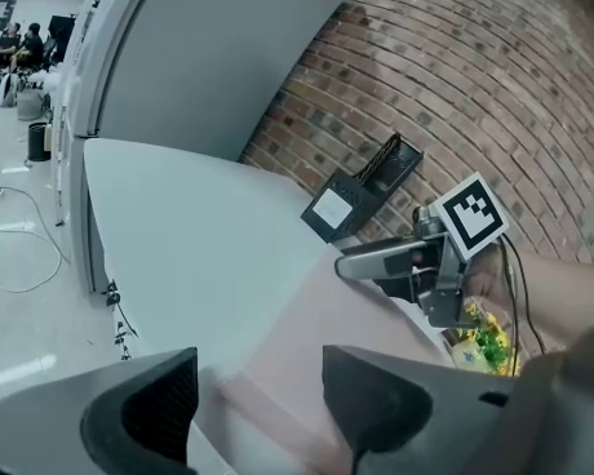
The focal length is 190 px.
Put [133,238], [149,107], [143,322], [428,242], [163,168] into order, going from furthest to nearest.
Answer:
[149,107]
[163,168]
[428,242]
[133,238]
[143,322]

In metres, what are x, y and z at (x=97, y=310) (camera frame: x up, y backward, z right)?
(-0.287, -0.502, -0.795)

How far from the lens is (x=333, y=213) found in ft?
1.272

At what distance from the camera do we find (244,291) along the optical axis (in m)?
0.175

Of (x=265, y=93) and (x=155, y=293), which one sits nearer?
(x=155, y=293)

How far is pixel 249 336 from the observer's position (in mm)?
141

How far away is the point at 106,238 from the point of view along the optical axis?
0.373ft

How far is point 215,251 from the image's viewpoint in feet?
0.624

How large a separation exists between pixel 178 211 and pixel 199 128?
1.420 feet

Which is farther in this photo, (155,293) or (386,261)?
(386,261)

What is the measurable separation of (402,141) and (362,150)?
120 millimetres

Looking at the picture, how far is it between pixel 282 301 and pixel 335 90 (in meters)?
0.692

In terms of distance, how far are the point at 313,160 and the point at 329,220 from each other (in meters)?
0.347

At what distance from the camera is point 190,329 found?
113 millimetres

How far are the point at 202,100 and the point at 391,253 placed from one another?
0.563m

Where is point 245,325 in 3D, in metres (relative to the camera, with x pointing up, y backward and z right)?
(-0.073, -0.146, -0.040)

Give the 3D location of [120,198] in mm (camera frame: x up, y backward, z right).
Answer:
(46, -151, -179)

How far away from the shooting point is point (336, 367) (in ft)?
0.252

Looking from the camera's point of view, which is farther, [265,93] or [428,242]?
[265,93]

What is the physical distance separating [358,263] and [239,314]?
133 millimetres

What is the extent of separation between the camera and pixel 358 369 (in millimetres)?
64

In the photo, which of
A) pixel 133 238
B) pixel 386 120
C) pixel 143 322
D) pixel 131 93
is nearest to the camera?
pixel 143 322

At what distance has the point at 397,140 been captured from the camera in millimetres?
499
